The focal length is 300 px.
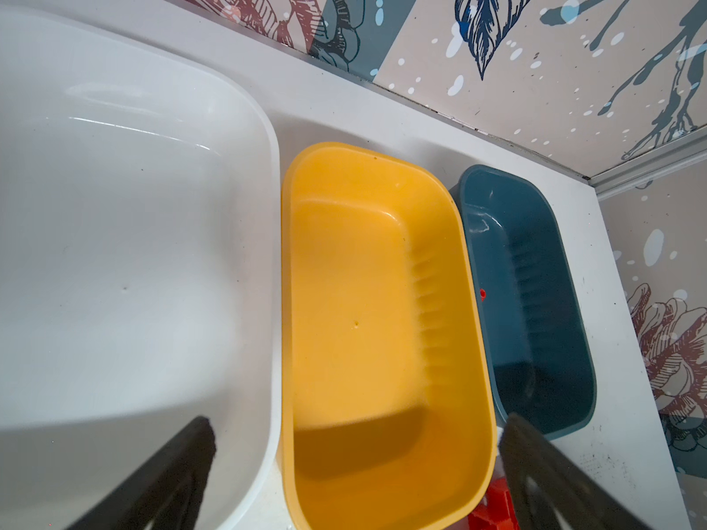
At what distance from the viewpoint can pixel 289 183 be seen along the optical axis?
0.192 metres

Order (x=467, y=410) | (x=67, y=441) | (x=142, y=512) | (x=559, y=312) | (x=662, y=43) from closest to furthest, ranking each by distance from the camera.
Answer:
(x=142, y=512), (x=67, y=441), (x=467, y=410), (x=559, y=312), (x=662, y=43)

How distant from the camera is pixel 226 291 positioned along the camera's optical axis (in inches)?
8.54

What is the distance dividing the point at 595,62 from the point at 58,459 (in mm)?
633

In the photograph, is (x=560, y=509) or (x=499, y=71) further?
(x=499, y=71)

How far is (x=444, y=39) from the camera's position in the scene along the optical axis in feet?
1.139

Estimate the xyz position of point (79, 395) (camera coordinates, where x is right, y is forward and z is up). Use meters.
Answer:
(-0.153, 0.169, -0.068)

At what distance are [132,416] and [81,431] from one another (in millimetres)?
23

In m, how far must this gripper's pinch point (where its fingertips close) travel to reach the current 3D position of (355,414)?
0.160

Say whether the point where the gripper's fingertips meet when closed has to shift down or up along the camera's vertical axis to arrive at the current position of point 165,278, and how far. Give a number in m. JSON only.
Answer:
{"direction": "up", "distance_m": 0.041}

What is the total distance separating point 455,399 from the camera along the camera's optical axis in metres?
0.254

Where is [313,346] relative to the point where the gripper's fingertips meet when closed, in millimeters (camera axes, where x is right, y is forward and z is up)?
(-32, 142, -11)

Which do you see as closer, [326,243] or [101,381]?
[101,381]

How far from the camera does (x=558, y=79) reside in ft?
1.343

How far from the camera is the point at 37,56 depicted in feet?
0.529

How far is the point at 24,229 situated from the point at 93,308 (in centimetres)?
5.6

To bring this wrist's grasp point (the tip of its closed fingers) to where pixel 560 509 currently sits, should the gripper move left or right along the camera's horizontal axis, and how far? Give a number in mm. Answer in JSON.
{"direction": "right", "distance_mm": 48}

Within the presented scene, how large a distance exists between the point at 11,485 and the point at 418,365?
26.4 centimetres

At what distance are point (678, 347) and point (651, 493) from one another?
0.804 feet

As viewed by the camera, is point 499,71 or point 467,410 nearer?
point 467,410

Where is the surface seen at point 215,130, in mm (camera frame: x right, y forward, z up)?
(-101, 218, 93)

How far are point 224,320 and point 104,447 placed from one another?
0.285 ft

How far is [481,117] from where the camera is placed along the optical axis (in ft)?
1.499

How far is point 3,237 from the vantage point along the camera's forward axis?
6.64 inches

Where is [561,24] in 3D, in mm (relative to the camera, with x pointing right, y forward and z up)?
(245, 342, 264)

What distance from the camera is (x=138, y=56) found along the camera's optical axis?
173 millimetres

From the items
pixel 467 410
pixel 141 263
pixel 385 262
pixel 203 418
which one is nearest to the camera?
pixel 203 418
